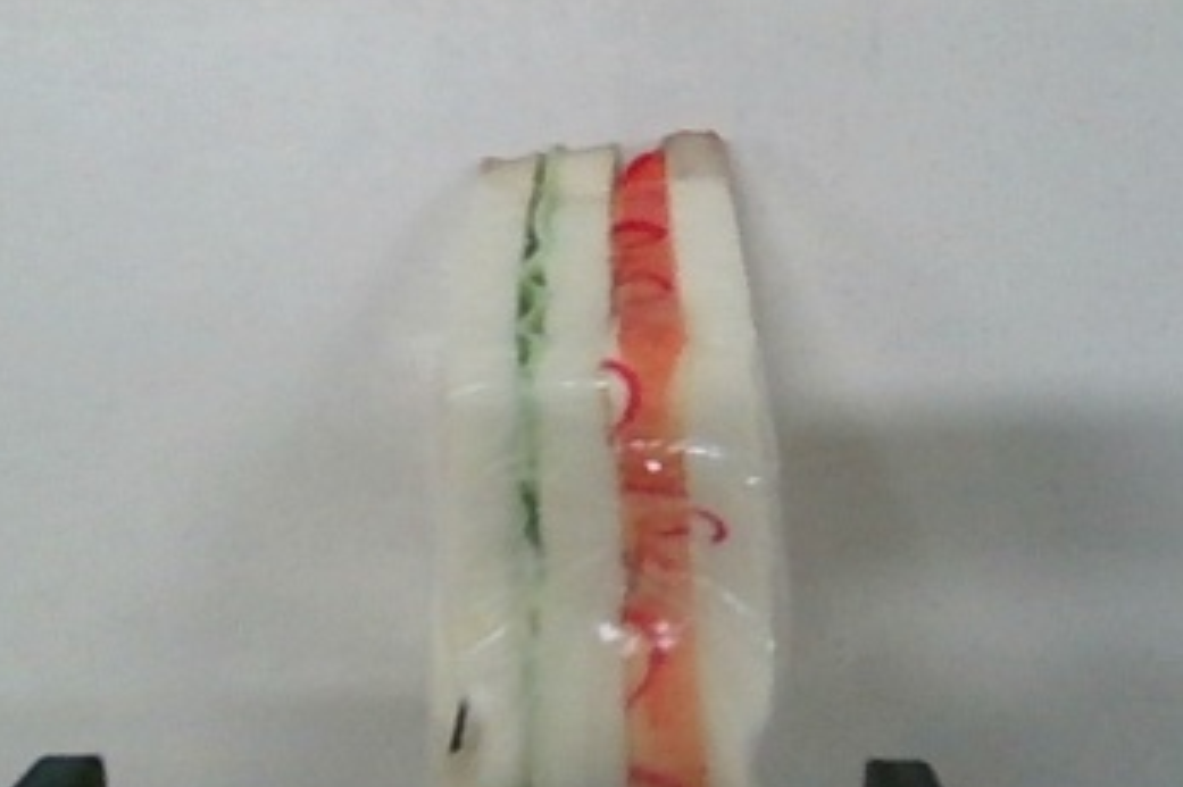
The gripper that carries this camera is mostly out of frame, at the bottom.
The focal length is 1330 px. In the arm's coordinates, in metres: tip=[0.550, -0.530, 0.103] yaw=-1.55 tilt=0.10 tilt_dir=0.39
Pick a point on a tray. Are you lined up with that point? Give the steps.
Tray: at (8, 274)
Spot straight below the gripper: (506, 746)
Gap right in the image ≈ -0.106 m
Gap up in the image ≈ 0.063 m
Image right, in the arm's axes = (cos(yaw), sin(yaw)) = (cos(-1.55), sin(-1.55)) = (0.021, -1.000)
Image up, in the arm's axes = (-sin(yaw), cos(yaw)) = (1.000, 0.021)
Move = gap right * image right + gap up * image up = -0.106 * (0.021, -1.000) + 0.063 * (1.000, 0.021) = (0.061, 0.107) m
Goal = tip + move = (0.550, -0.530) + (0.061, 0.107) = (0.611, -0.423) m
Length of the move = sqrt(0.061^2 + 0.107^2) = 0.123 m
Lined up (within 0.02 m)? 0.123 >= 0.02, so no
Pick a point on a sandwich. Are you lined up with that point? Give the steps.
Sandwich: at (605, 580)
Spot straight below the gripper: (506, 746)
Gap right in the image ≈ 0.013 m
Gap up in the image ≈ 0.020 m
Image right, in the arm's axes = (cos(yaw), sin(yaw)) = (cos(-1.55), sin(-1.55)) = (0.021, -1.000)
Image up, in the arm's axes = (-sin(yaw), cos(yaw)) = (1.000, 0.021)
Move = gap right * image right + gap up * image up = 0.013 * (0.021, -1.000) + 0.020 * (1.000, 0.021) = (0.020, -0.013) m
Goal = tip + move = (0.550, -0.530) + (0.020, -0.013) = (0.570, -0.543) m
Length of the move = sqrt(0.020^2 + (-0.013)^2) = 0.024 m
Lined up (within 0.02 m)? 0.024 >= 0.02, so no
